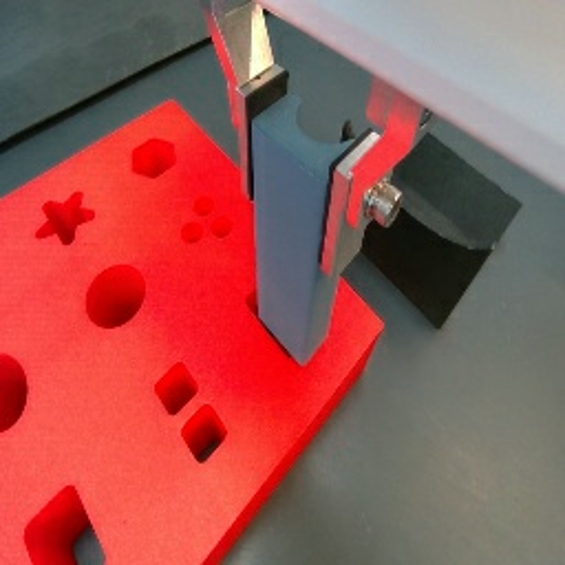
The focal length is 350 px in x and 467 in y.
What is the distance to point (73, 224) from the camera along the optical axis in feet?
0.817

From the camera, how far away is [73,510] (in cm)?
17.7

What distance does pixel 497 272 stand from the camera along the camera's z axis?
292 mm

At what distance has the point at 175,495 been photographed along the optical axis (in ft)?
0.532

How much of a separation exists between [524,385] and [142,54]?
43.2 centimetres

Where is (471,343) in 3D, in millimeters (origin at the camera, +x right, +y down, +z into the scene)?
(149, 33, 261)

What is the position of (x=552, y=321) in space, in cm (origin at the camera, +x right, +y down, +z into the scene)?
(22.1, 2.2, 27.3)

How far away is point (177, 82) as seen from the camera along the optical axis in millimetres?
385

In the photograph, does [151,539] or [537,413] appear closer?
[151,539]

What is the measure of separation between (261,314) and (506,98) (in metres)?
0.145

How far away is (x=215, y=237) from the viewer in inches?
9.11

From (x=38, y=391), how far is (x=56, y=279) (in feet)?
0.182

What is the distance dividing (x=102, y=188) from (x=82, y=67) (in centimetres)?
17.4

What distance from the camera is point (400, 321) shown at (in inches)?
10.51

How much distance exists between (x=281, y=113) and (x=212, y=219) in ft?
0.389

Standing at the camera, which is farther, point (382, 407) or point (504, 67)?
point (382, 407)

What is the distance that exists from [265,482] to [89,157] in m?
0.217

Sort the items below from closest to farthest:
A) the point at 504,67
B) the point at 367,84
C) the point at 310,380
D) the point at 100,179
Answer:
the point at 504,67, the point at 310,380, the point at 100,179, the point at 367,84

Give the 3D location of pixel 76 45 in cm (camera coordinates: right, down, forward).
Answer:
(-20.2, -18.2, 34.7)

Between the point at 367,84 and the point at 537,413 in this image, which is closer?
the point at 537,413

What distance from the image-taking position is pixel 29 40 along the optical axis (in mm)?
327

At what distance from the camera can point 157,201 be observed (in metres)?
0.243

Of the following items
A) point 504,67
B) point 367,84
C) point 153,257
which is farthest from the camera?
point 367,84
